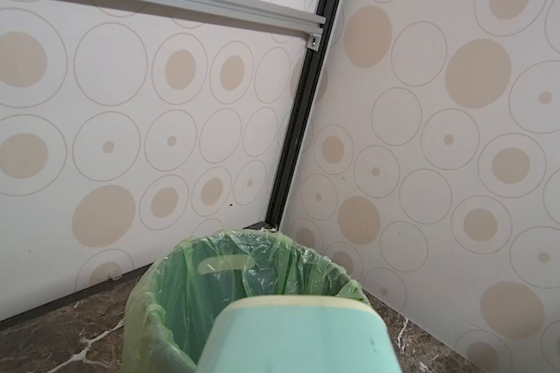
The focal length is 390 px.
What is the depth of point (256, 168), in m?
0.89
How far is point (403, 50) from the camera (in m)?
0.74
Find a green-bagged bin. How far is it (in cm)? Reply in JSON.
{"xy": [227, 266], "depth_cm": 40.7}
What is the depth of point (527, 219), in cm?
68.0
